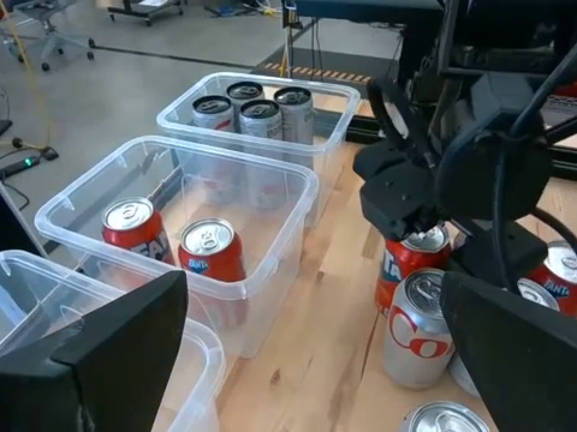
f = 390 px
The surface at x=511, y=89 lies at a distance from the surface at x=207, y=252 of about 27.8 cm.
The front-to-back separation from the surface at x=207, y=252 back to the surface at x=27, y=96 is 270.3 cm.
From the viewpoint of this photo, the surface at x=511, y=89 is 22.4 cm away.
Looking through the camera, the surface at x=396, y=393 is about 39.3 cm away.
From the lens, the surface at x=525, y=88 is about 22.6 cm away.
